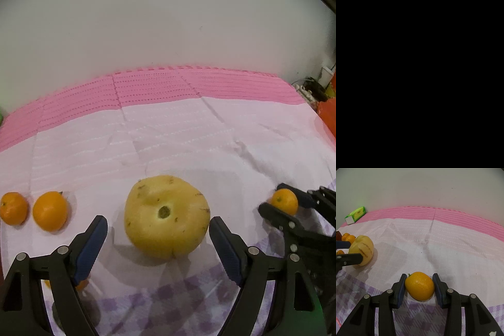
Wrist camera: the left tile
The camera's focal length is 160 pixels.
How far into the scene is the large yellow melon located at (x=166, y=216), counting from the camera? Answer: 0.106 m
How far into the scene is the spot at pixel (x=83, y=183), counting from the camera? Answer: 0.158 m
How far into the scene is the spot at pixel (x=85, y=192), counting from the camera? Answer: 0.152 m
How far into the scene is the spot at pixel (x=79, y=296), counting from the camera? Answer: 0.092 m
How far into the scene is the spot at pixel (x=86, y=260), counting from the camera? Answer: 0.067 m
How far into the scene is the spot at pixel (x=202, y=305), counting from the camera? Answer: 0.101 m
